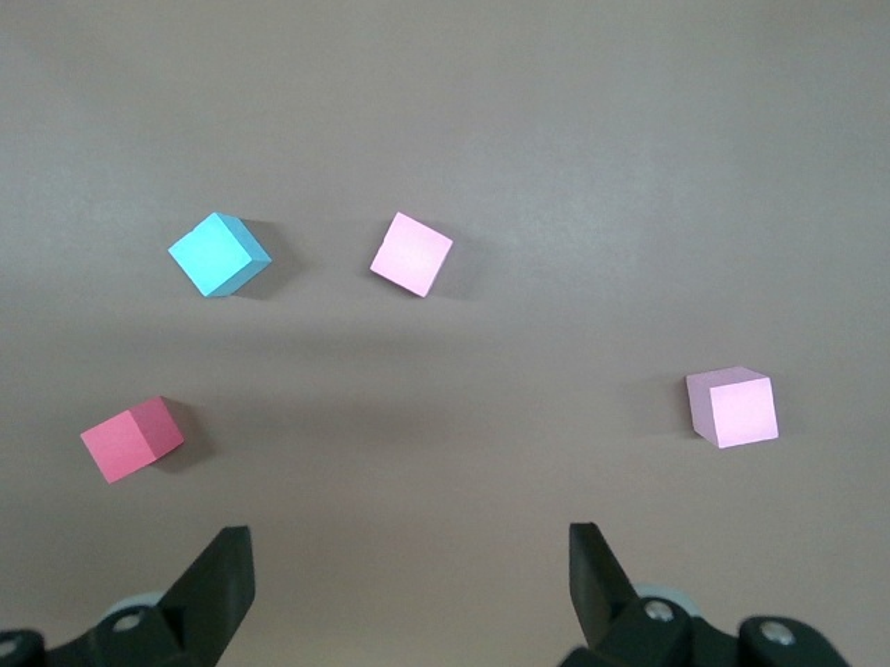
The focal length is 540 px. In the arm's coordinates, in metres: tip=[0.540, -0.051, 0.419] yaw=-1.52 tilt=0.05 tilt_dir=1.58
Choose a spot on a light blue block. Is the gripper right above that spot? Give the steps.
Light blue block: at (220, 256)
Spot straight below the gripper: (455, 346)
Gap right in the image ≈ -0.222 m
Gap up in the image ≈ 0.098 m
Image right, in the arm's axes = (cos(yaw), sin(yaw)) = (cos(-1.52), sin(-1.52)) = (0.051, -0.999)
Image up, in the arm's axes = (-sin(yaw), cos(yaw)) = (0.999, 0.051)
Move = gap right · image right + gap up · image up = -0.222 · (0.051, -0.999) + 0.098 · (0.999, 0.051) = (0.087, 0.227) m
Target = tip + move = (0.540, -0.051) + (0.087, 0.227) = (0.627, 0.176) m
Length of the move = √(0.087² + 0.227²) = 0.243 m
Lined up (within 0.02 m)? 0.243 ≥ 0.02, so no
